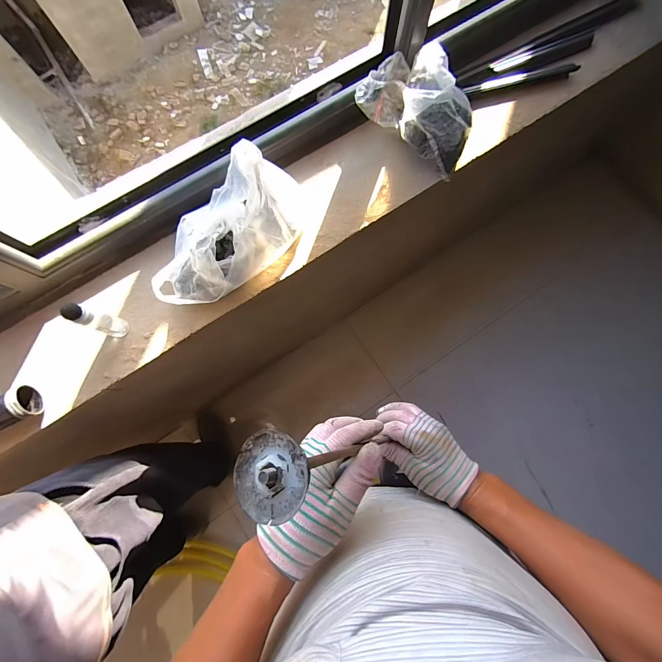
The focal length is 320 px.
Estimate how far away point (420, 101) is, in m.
0.601
